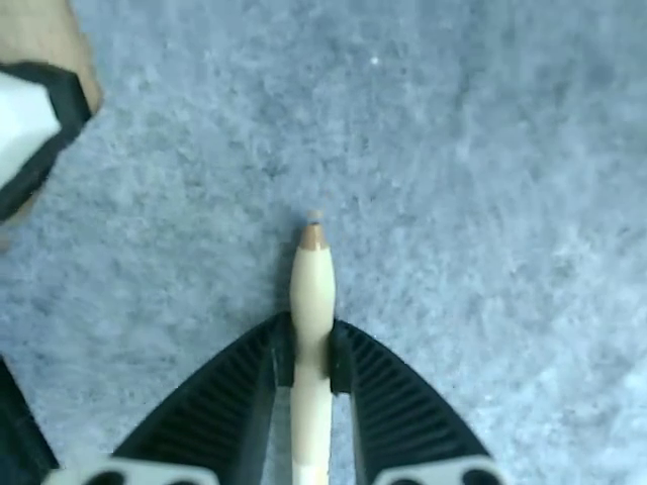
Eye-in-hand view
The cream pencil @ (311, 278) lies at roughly 4.3 inches from the camera.
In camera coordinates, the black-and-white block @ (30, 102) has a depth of 3.6 inches.
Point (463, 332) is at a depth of 4.7 inches.
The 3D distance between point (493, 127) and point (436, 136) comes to 0.5 inches.
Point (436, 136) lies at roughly 4.0 inches from the camera.
